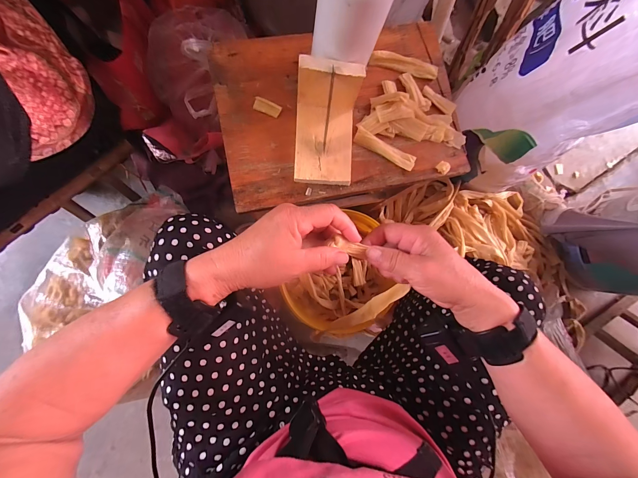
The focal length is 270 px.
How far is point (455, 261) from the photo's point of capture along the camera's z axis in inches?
9.77

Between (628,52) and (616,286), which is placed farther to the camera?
(616,286)

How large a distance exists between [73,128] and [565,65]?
2.279 ft

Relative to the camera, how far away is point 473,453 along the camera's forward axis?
1.117 ft

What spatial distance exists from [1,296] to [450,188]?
1176mm

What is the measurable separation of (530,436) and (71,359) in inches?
16.33

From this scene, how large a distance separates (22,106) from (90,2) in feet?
1.367

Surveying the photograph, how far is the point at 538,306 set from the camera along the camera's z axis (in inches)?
13.62

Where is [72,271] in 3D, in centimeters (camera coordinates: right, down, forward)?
(-47.6, 6.3, 51.7)

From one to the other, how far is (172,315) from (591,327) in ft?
3.702

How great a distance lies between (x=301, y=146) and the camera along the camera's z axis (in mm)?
354

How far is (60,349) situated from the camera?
0.662 feet

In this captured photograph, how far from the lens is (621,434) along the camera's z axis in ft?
0.744

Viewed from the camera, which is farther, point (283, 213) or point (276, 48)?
point (276, 48)

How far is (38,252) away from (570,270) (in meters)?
1.499

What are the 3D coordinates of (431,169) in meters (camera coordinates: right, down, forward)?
(0.161, -0.100, 0.386)

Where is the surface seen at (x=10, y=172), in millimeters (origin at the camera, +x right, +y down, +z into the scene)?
(-389, -84, 338)

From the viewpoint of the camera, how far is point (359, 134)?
1.226ft

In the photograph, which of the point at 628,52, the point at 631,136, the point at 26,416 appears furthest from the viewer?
the point at 631,136

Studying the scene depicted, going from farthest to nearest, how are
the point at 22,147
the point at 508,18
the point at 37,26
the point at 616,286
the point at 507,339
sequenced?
the point at 616,286 > the point at 508,18 > the point at 37,26 > the point at 22,147 > the point at 507,339

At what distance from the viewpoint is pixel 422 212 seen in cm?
70.1

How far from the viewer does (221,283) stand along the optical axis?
9.03 inches

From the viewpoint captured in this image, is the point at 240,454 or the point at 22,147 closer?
the point at 240,454
